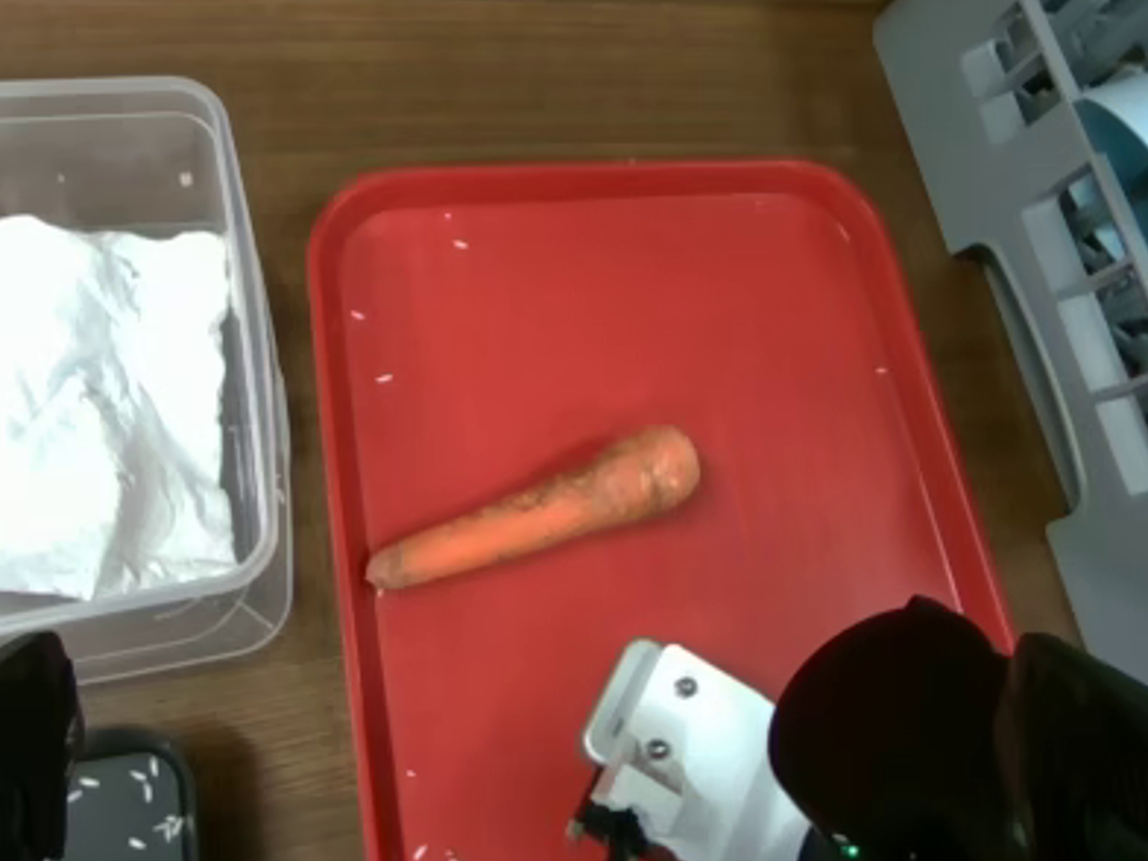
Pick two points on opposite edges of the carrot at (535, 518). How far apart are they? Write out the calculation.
True size ≈ 14.4 cm
Edges: (372, 583), (696, 454)
Apparent size = √((696 − 372)² + (583 − 454)²) = 349 px
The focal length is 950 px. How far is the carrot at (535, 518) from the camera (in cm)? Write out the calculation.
Distance = focal length × true size / apparent size = 950 × 14.4 / 349 = 39.2 cm
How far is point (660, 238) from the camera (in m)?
0.485
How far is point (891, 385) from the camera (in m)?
0.486
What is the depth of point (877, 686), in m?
0.209
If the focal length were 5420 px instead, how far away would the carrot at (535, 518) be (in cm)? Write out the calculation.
Distance = focal length × true size / apparent size = 5420 × 14.4 / 349 = 223.6 cm
